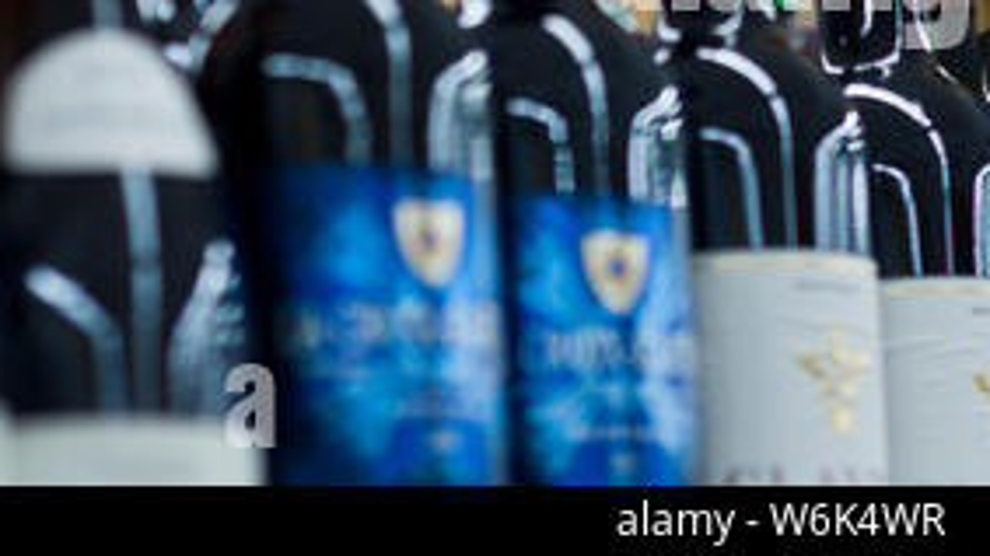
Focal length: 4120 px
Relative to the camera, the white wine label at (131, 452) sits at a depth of 103.1 centimeters.
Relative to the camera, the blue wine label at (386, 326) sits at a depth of 108.8 centimeters.
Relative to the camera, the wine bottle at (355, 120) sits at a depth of 110.2 centimeters.
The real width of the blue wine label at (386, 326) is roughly 8.3 centimeters.
